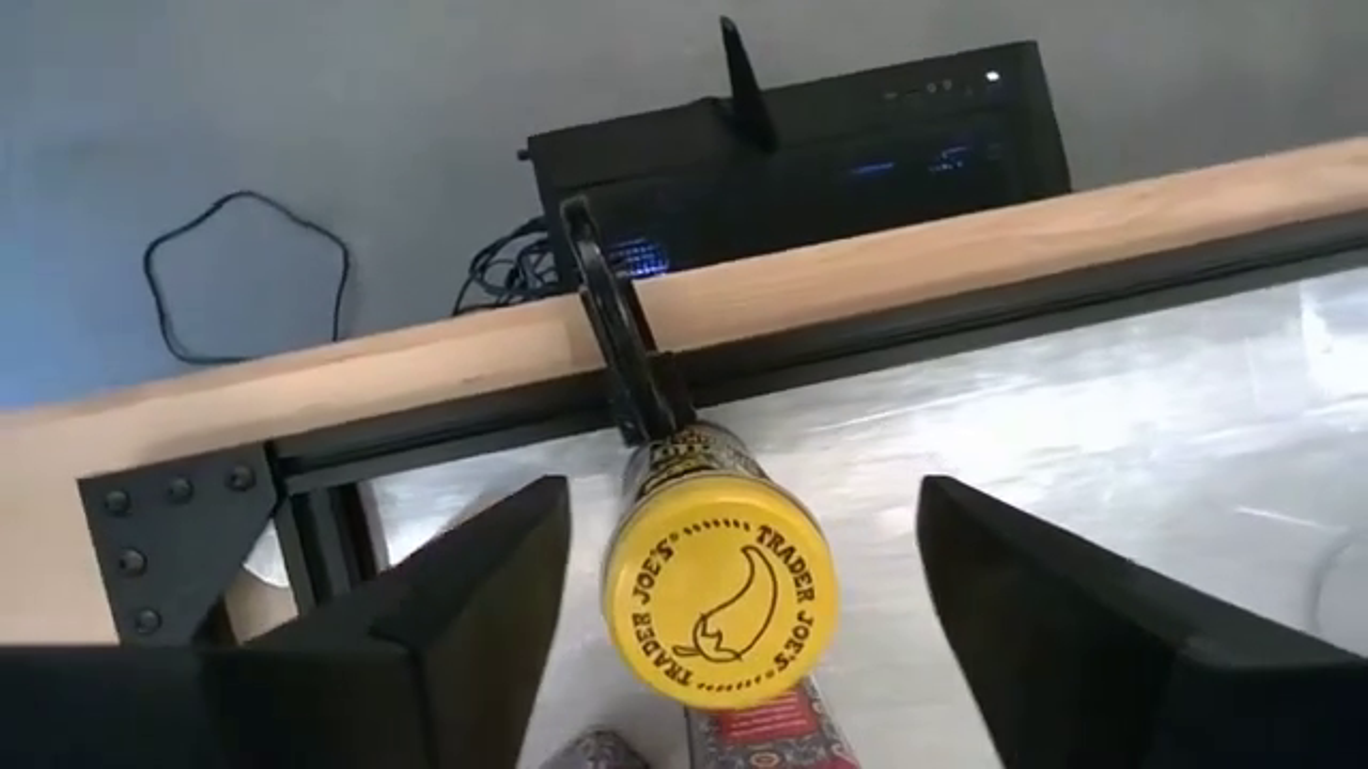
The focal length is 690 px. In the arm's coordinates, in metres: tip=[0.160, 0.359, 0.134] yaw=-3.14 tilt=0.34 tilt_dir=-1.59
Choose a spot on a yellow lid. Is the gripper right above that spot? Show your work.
Yellow lid: pixel (719, 577)
Where the gripper would land: (740, 487)
Gap right in the picture ≈ -0.004 m
Gap up in the picture ≈ -0.017 m
Picture right, in the arm's axes = (cos(yaw), sin(yaw)) = (cos(-3.14), sin(-3.14)) = (-1.000, -0.002)
Picture up, in the arm's axes = (-sin(yaw), cos(yaw)) = (0.002, -1.000)
Move = gap right · picture right + gap up · picture up = -0.004 · (-1.000, -0.002) + (-0.017) · (0.002, -1.000) = (0.004, 0.017) m
Target = tip + move = (0.160, 0.359) + (0.004, 0.017) = (0.164, 0.376) m
Distance to move = √(0.004² + 0.017²) = 0.017 m
Lined up (within 0.02 m)? 0.017 < 0.02, so yes
